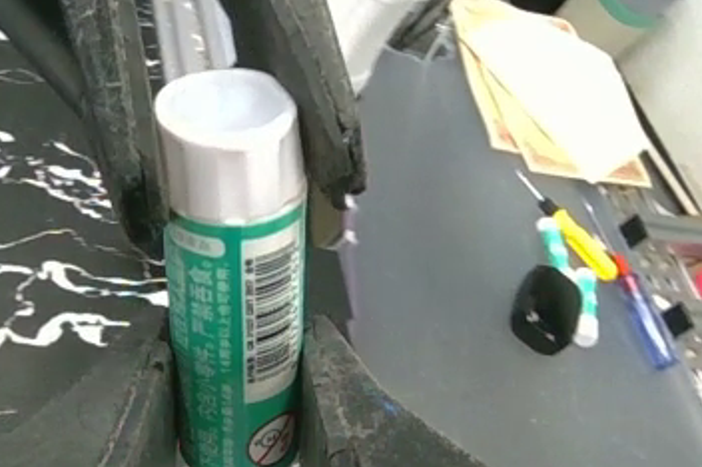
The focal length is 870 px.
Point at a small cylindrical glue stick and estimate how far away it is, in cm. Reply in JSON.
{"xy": [220, 110], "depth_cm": 10.6}
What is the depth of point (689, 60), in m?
2.52
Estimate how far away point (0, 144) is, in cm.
62.6
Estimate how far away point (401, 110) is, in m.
0.86
